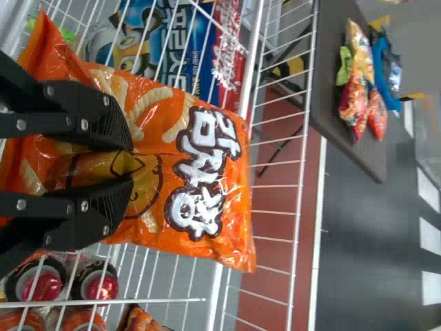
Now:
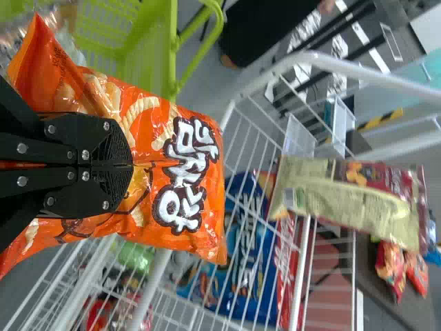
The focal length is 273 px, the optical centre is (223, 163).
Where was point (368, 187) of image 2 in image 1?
out of view
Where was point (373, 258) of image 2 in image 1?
[337, 101]
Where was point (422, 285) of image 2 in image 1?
[380, 130]
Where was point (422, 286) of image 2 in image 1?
[380, 131]
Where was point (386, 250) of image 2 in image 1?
[351, 92]
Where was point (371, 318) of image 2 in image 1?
[331, 175]
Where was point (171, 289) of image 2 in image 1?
hidden
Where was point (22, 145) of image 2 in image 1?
on the gripper
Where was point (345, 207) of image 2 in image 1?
out of view
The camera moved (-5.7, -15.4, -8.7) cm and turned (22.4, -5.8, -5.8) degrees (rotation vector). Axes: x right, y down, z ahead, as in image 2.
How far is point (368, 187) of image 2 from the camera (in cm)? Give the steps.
In image 1: out of view, so can't triangulate
Estimated depth ≈ 41.7 cm
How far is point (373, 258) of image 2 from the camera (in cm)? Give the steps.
In image 1: (337, 101)
Lens distortion: small
With the camera's turn undone = (337, 101) rotated by (-22.4, 5.8, 5.8) degrees = (371, 223)
Disparity in y = 223 - 258 = -35 px
Pixels from centre = 223 - 163 = 60 px
Depth = (focal length * move down - pixels from centre * move ahead) / disparity = (273 * (-15.4) - 60 * (-8.7)) / (-35) = (-4204.2 - (-522)) / (-35) = -3682.2 / (-35) = 105.2 cm
